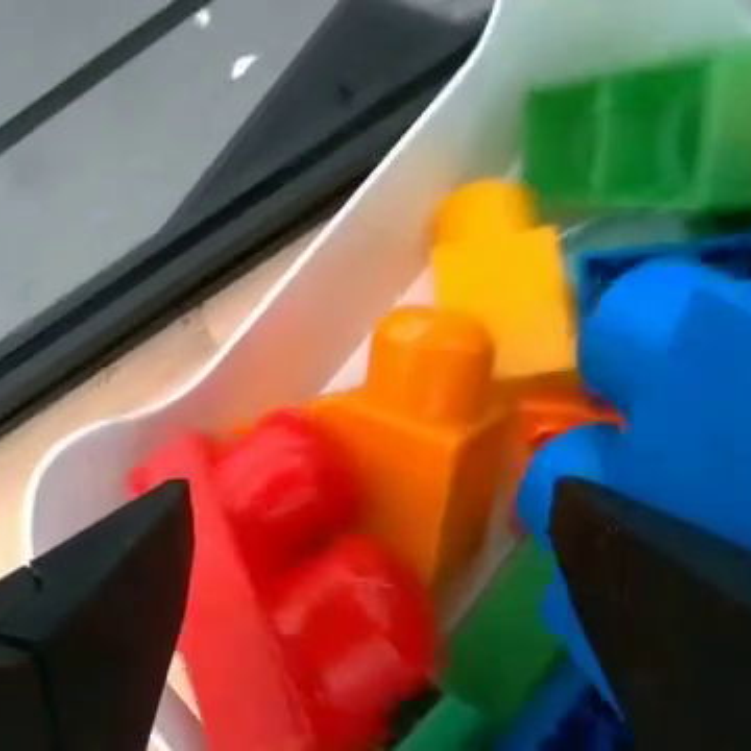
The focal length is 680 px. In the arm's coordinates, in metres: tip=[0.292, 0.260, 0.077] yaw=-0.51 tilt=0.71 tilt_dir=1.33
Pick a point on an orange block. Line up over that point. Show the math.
Orange block: pixel (437, 426)
Where the gripper would land: (388, 520)
Error right in the image ≈ 0.011 m
Error up in the image ≈ 0.017 m
Image right, in the arm's axes = (cos(yaw), sin(yaw)) = (cos(-0.51), sin(-0.51)) = (0.873, -0.488)
Image up, in the arm's axes = (-sin(yaw), cos(yaw)) = (0.488, 0.873)
Move = error right × image right + error up × image up = 0.011 × (0.873, -0.488) + 0.017 × (0.488, 0.873) = (0.018, 0.009) m
Target = tip + move = (0.292, 0.260) + (0.018, 0.009) = (0.310, 0.269) m
Distance to move = √(0.018² + 0.009²) = 0.02012 m
Lined up already (within 0.02 m)? 0.02012 ≥ 0.02, so no
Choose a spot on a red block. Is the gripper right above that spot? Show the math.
Red block: pixel (301, 551)
Where the gripper would land: (388, 520)
Error right in the image ≈ -0.016 m
Error up in the image ≈ -0.006 m
Image right, in the arm's axes = (cos(yaw), sin(yaw)) = (cos(-0.51), sin(-0.51)) = (0.873, -0.488)
Image up, in the arm's axes = (-sin(yaw), cos(yaw)) = (0.488, 0.873)
Move = error right × image right + error up × image up = -0.016 × (0.873, -0.488) + (-0.006) × (0.488, 0.873) = (-0.017, 0.003) m
Target = tip + move = (0.292, 0.260) + (-0.017, 0.003) = (0.275, 0.263) m
Distance to move = √((-0.017)² + 0.003²) = 0.017 m
Lined up (within 0.02 m)? 0.017 < 0.02, so yes
